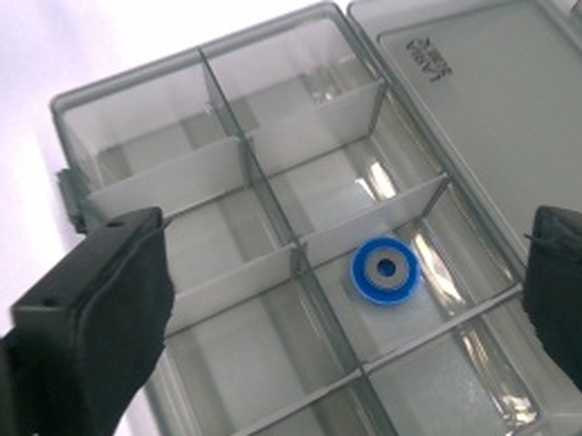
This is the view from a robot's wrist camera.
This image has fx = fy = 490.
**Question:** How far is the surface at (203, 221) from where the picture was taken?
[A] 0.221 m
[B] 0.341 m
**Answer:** A

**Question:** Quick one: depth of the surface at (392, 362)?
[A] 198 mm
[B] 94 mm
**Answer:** A

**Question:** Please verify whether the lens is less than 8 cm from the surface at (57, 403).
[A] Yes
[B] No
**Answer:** A

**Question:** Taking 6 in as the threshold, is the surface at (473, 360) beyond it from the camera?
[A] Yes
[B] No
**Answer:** A

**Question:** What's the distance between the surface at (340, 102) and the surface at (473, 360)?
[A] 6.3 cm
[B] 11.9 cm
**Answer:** B

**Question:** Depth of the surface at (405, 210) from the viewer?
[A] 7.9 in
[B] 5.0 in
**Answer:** A

